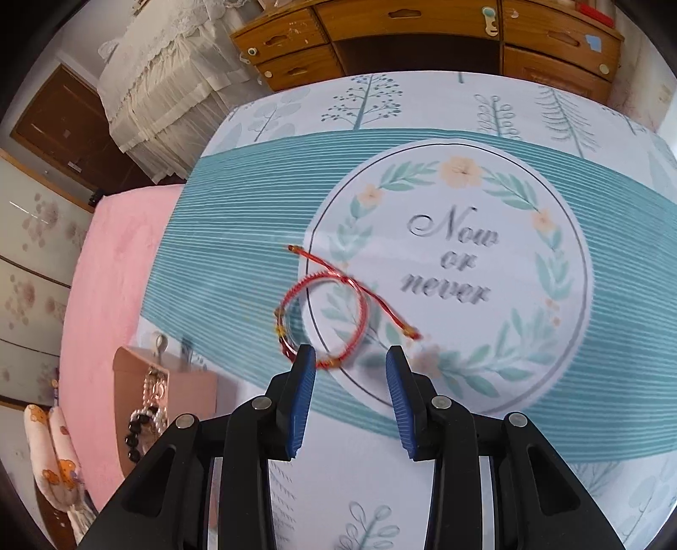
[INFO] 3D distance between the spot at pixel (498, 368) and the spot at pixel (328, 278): 123 millimetres.
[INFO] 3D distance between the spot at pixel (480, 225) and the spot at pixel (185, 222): 304 millimetres.
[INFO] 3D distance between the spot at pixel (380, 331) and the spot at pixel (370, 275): 37 millimetres.
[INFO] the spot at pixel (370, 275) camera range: 165 millimetres.
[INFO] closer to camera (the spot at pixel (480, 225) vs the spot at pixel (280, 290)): The spot at pixel (480, 225).
